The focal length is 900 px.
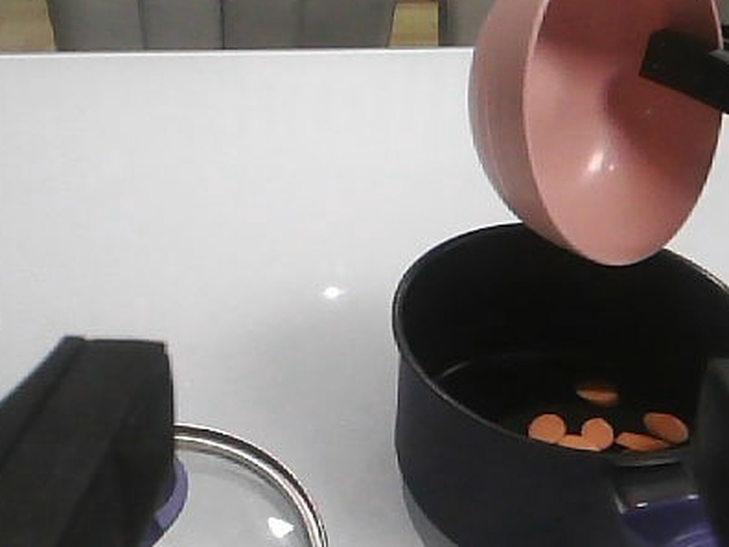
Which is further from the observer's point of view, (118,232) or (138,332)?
(118,232)

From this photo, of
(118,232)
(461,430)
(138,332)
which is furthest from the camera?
(118,232)

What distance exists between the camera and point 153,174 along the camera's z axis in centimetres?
69.3

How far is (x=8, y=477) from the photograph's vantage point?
0.286 ft

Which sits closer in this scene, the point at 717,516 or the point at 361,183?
the point at 717,516

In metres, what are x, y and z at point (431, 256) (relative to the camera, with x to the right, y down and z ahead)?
(0.034, -0.008, 0.453)

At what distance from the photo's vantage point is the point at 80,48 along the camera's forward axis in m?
1.258

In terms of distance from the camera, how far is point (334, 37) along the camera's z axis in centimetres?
132.0

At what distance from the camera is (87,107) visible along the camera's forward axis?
0.786 m

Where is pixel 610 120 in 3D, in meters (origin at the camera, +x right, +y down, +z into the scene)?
(0.111, -0.069, 0.396)

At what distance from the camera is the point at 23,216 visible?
0.639 meters

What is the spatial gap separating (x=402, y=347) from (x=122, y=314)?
22.3cm

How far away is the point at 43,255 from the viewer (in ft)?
1.975

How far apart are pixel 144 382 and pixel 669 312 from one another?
0.398m

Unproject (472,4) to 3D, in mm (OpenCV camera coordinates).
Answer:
(154, -388, 1271)

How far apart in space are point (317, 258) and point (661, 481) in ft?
1.019

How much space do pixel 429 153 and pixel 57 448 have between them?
66.3 centimetres

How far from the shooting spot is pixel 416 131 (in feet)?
2.541

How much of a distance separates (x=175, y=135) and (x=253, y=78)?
0.136 m

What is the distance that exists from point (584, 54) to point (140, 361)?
324 mm

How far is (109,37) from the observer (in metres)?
1.271

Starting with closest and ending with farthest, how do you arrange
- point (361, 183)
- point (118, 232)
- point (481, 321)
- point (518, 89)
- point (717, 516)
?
point (717, 516) → point (518, 89) → point (481, 321) → point (118, 232) → point (361, 183)

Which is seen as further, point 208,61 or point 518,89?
point 208,61
